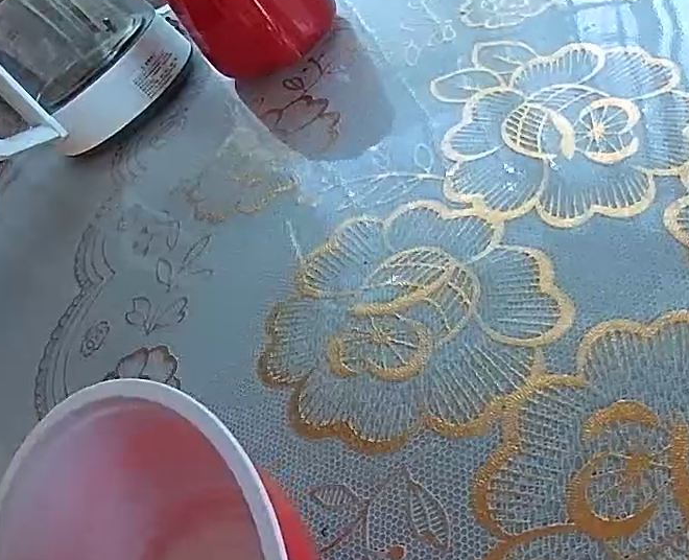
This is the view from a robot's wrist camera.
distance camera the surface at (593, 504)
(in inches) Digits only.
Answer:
6.1
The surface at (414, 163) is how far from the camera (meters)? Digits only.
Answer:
0.277
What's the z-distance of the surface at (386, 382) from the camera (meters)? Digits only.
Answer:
0.212
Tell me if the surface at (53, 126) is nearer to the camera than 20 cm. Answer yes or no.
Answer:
No.
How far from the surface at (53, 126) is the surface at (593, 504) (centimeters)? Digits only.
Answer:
42.8
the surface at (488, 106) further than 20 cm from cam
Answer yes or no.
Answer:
Yes.
